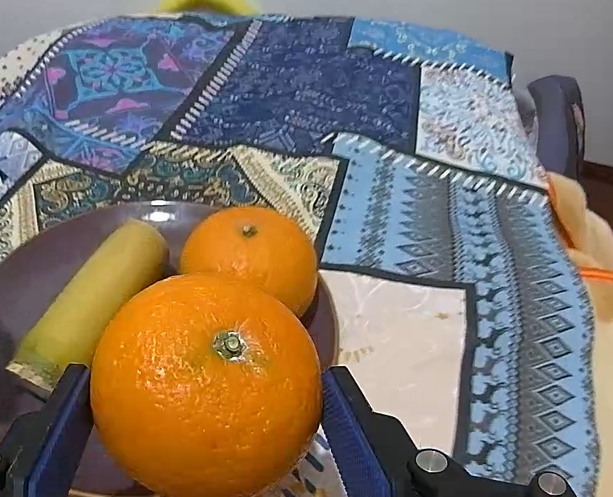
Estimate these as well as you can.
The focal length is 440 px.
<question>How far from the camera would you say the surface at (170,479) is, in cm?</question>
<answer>8.9</answer>
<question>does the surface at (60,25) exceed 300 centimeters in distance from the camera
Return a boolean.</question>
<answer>False</answer>
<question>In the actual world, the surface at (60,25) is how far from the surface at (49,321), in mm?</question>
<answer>1325</answer>
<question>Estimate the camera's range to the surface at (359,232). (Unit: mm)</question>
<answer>283</answer>
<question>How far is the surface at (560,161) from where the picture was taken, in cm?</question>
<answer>110.8</answer>
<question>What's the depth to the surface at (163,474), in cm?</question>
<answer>8.9</answer>
